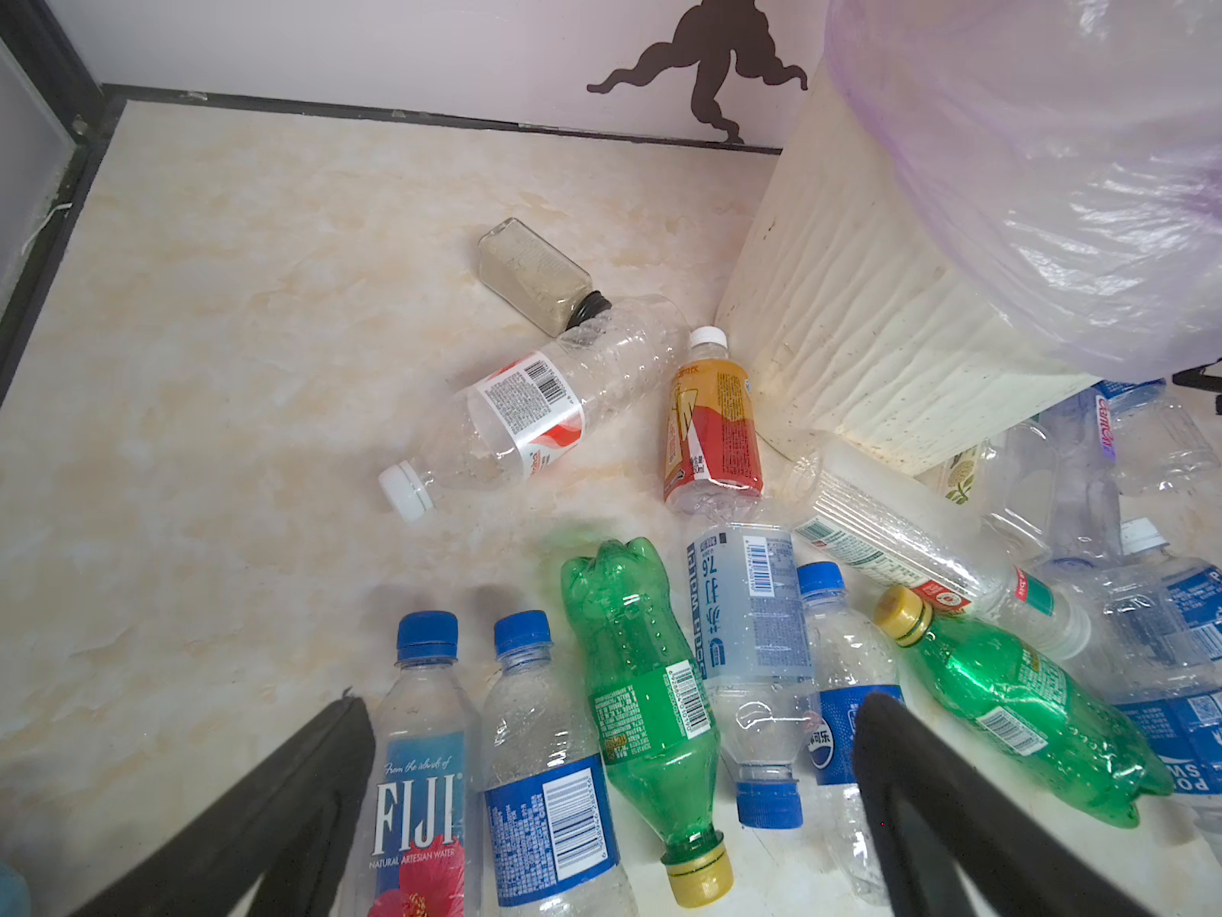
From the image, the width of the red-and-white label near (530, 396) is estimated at 4.7 cm.
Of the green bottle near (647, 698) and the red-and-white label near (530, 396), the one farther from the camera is the red-and-white label.
